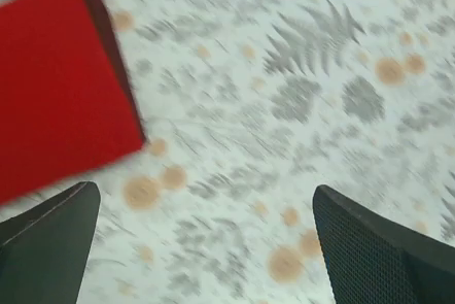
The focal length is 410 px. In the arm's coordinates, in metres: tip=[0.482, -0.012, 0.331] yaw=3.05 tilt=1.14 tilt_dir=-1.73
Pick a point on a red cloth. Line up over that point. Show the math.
Red cloth: pixel (6, 103)
Where the gripper would land: (162, 230)
Error right in the picture ~ -0.169 m
Error up in the picture ~ 0.127 m
Picture right, in the arm's axes = (cos(yaw), sin(yaw)) = (cos(3.05), sin(3.05)) = (-0.996, 0.091)
Picture up, in the arm's axes = (-sin(yaw), cos(yaw)) = (-0.091, -0.996)
Move = error right * picture right + error up * picture up = -0.169 * (-0.996, 0.091) + 0.127 * (-0.091, -0.996) = (0.157, -0.142) m
New position = tip + move = (0.482, -0.012) + (0.157, -0.142) = (0.639, -0.154) m
Length of the move = sqrt(0.157**2 + (-0.142)**2) = 0.212 m
Lined up already (within 0.02 m)? 0.212 >= 0.02, so no
